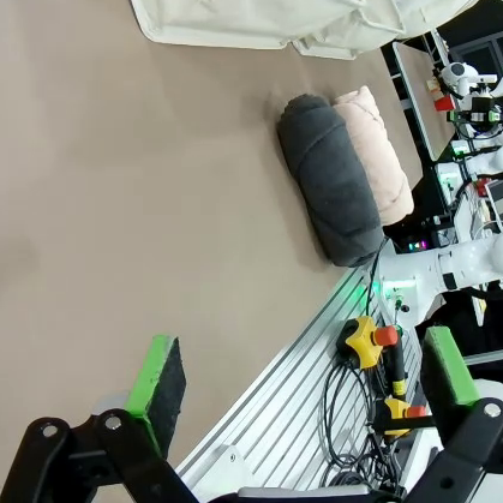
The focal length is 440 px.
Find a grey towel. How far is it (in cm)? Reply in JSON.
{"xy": [327, 180], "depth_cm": 49.2}
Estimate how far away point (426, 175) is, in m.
1.997
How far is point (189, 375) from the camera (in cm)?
30.5
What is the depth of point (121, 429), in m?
0.088
